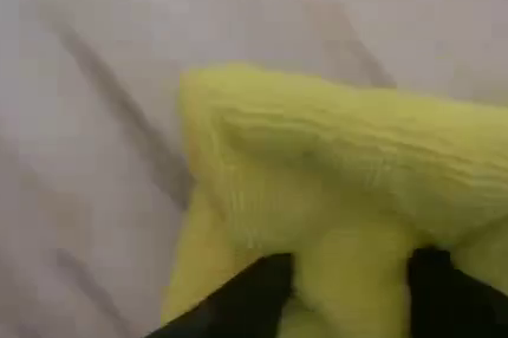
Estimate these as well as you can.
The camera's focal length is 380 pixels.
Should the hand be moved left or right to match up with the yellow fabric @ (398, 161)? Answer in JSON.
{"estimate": "right"}
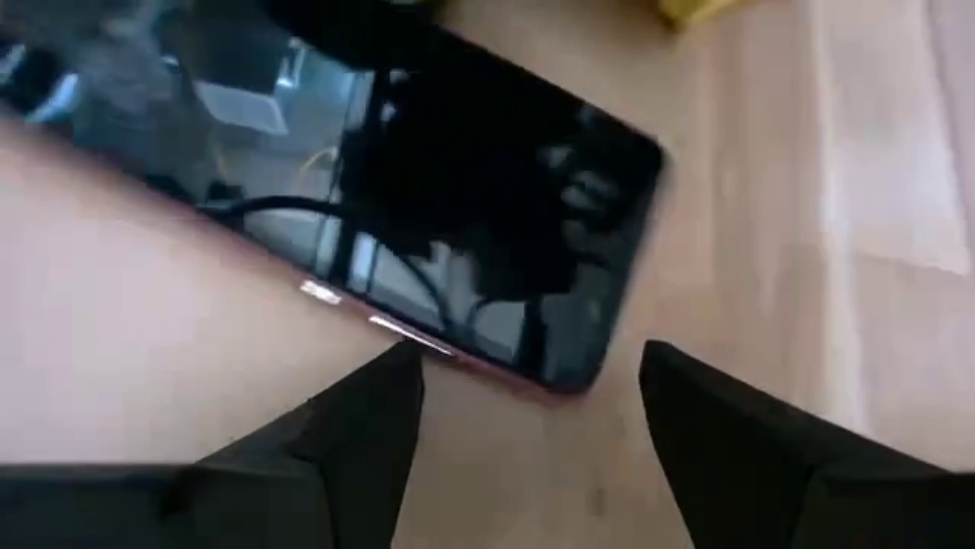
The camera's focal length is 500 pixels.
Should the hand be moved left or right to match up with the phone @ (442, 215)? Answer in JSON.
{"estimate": "left"}
